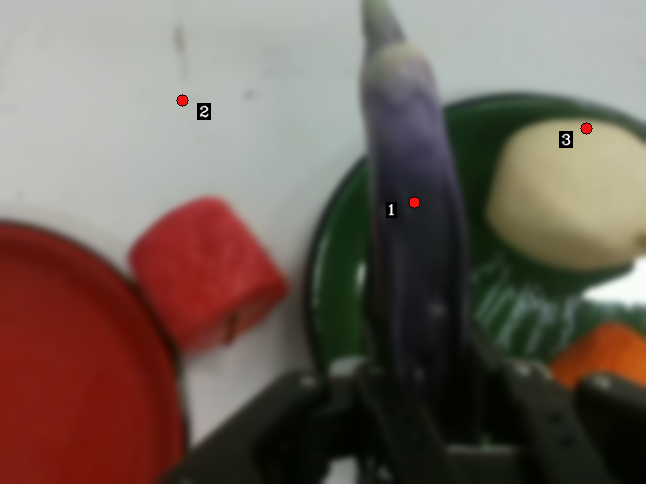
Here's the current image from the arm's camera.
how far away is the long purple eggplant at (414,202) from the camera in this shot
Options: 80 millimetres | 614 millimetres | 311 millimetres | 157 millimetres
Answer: 157 millimetres
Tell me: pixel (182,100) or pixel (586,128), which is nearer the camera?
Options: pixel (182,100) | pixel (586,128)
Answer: pixel (586,128)
